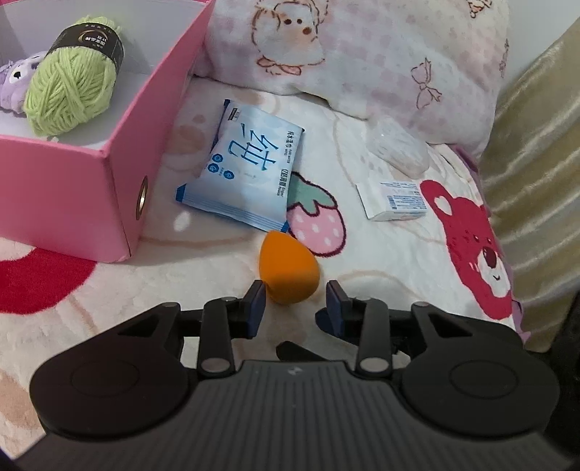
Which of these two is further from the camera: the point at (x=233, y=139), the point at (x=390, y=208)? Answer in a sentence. That would be the point at (x=390, y=208).
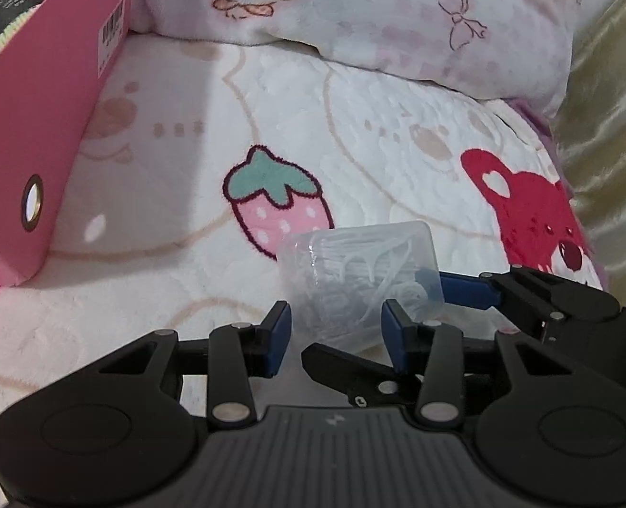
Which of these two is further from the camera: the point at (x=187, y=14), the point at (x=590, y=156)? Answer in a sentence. That would be the point at (x=590, y=156).
